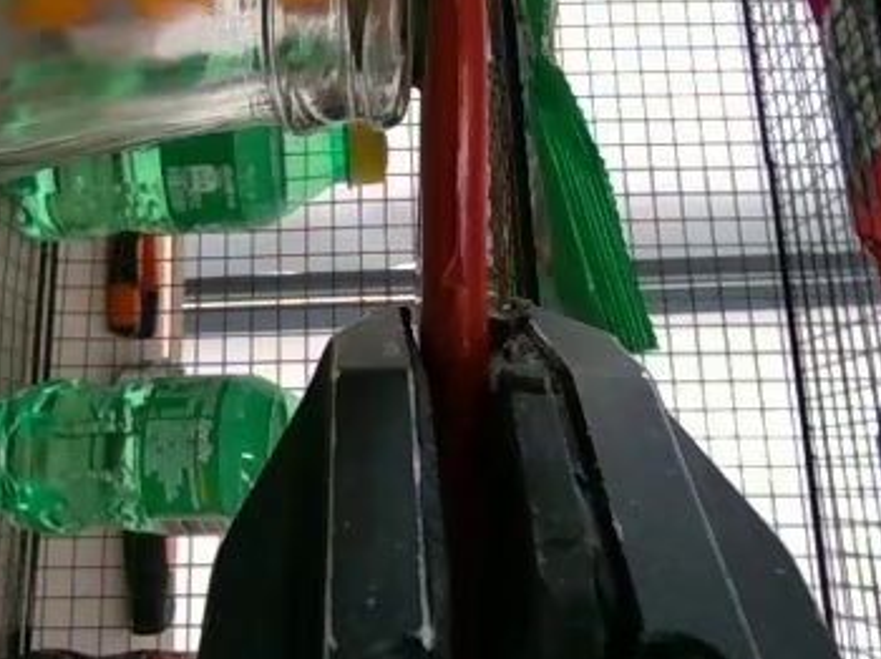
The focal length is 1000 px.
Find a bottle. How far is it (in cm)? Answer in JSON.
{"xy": [164, 456], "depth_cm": 36.5}
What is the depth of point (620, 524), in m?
0.063
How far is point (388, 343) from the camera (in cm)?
7.9
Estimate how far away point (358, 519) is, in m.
0.063
